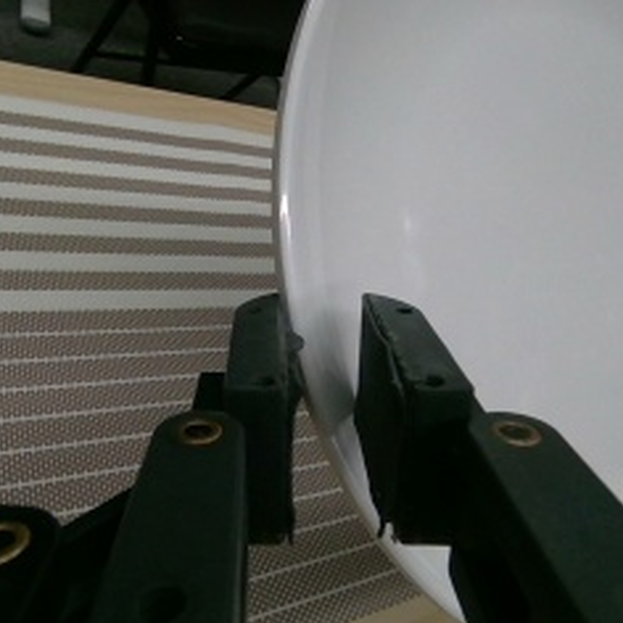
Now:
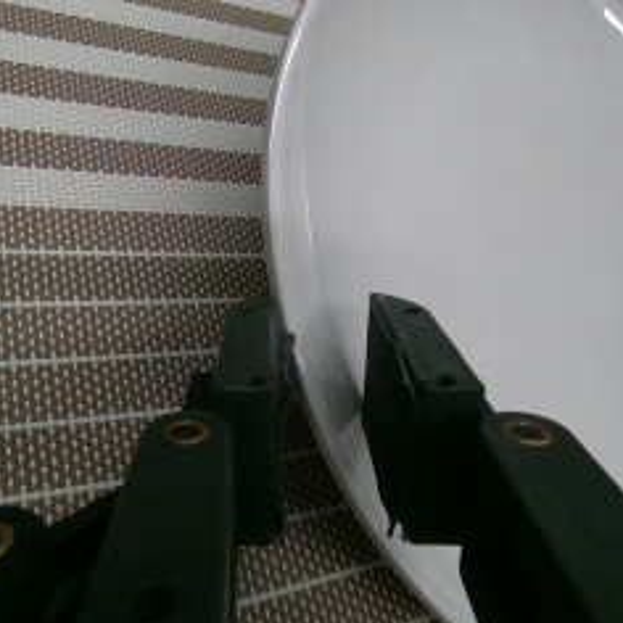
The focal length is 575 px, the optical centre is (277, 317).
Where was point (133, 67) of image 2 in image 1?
[51, 226]
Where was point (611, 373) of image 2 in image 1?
hidden
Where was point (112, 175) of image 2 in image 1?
[36, 291]
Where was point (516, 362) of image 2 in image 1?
hidden
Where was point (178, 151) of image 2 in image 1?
[77, 274]
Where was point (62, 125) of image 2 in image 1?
[8, 264]
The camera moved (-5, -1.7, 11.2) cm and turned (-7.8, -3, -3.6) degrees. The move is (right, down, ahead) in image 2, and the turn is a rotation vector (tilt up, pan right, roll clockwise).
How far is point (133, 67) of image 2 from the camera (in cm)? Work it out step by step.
In image 1: (51, 226)
Lens distortion: small
With the camera's turn undone = (51, 226) rotated by (7.8, 3, 3.6) degrees = (87, 133)
Parallax in y = 133 − 67 = 66 px
Pixels from centre = 133 − 317 = -184 px
Depth = (focal length × move down − pixels from centre × move ahead) / parallax = (575 × (-1.7) − (-184) × 11.2) / 66 = (-977.5 − (-2060.8)) / 66 = 1083.3 / 66 = 16.4 cm
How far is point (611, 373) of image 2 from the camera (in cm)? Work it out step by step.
In image 1: hidden, so can't triangulate
Estimated depth ≈ 16.8 cm
